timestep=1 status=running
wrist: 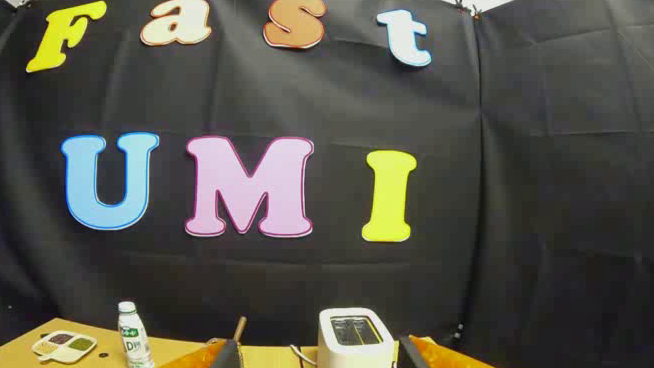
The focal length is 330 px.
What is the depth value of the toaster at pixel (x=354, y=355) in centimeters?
48.1
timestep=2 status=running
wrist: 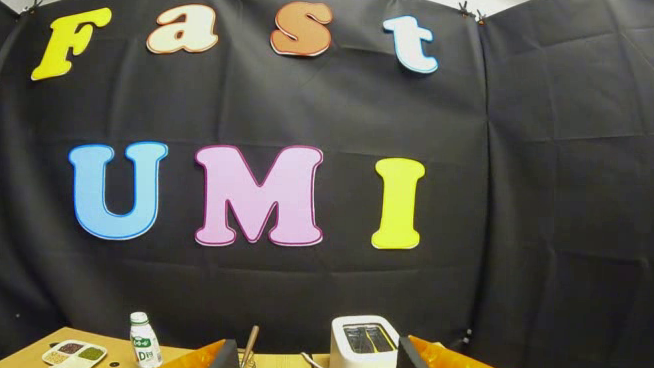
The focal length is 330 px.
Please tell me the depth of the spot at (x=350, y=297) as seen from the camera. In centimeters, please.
94.0
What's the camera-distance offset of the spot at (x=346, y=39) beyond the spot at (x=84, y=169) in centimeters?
25.2
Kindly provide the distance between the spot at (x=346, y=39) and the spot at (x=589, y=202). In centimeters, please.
98.3
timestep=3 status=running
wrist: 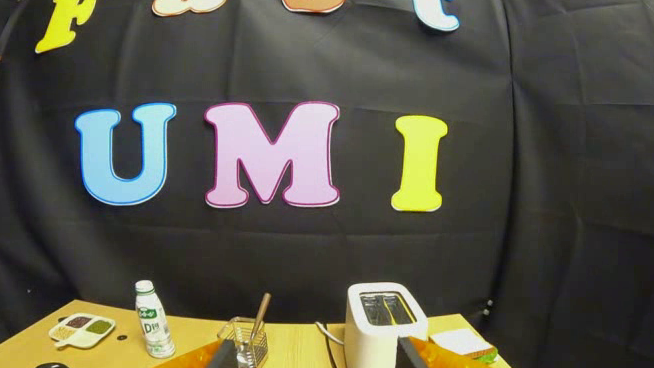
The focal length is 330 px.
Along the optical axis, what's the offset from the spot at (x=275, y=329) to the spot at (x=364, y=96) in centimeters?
15.5
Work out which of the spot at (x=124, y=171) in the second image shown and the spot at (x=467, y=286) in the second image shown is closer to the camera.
spot at (x=124, y=171) in the second image shown
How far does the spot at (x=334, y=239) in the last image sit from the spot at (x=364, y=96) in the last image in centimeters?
47.2
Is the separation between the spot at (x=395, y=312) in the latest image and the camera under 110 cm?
yes
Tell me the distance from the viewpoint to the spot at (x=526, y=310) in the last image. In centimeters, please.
85.2
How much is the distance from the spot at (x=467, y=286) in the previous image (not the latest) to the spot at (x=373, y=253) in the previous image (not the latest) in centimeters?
40.4
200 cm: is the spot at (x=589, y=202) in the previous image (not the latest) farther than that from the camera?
no
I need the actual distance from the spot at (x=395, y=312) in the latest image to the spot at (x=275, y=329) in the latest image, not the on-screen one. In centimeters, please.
36.4
